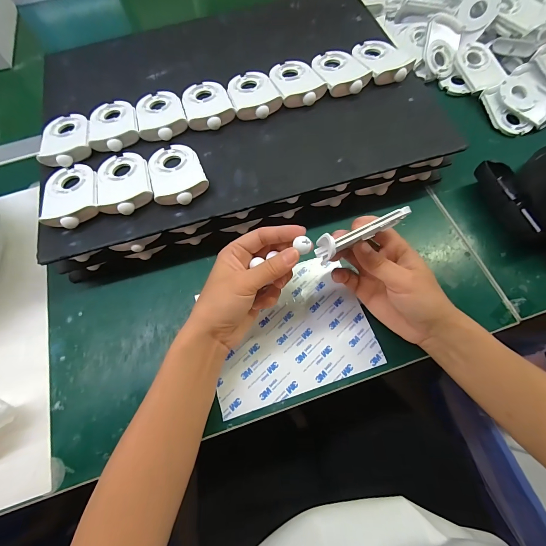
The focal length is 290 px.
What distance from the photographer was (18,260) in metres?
0.37

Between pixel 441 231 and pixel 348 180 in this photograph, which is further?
pixel 441 231

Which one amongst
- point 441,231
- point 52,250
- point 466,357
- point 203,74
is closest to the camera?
point 466,357

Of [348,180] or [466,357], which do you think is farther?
[348,180]

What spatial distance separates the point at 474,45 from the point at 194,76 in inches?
16.97

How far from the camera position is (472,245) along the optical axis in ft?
1.16

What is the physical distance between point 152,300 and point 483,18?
644 millimetres

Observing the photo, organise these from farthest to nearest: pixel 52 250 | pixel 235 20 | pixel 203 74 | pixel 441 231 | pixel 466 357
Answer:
pixel 235 20 → pixel 203 74 → pixel 441 231 → pixel 52 250 → pixel 466 357

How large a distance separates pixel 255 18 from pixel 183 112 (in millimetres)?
222

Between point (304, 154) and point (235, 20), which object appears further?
point (235, 20)

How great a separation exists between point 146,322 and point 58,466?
0.15 meters

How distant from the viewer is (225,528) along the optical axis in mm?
471

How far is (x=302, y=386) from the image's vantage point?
0.970 feet

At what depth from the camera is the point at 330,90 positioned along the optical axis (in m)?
0.37

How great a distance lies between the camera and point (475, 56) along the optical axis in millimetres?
454

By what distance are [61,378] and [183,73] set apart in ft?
1.36

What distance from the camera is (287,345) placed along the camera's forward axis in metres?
0.31

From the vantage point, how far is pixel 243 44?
428mm

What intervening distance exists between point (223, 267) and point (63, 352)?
8.49 inches

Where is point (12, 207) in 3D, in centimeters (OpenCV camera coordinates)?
(-35.9, -9.0, 40.3)

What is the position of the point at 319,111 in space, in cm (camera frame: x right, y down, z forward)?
(5.8, -20.2, 36.6)

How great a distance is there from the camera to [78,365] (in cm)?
31.6

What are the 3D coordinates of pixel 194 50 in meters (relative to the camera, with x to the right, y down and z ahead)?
(-0.114, -0.321, 0.421)
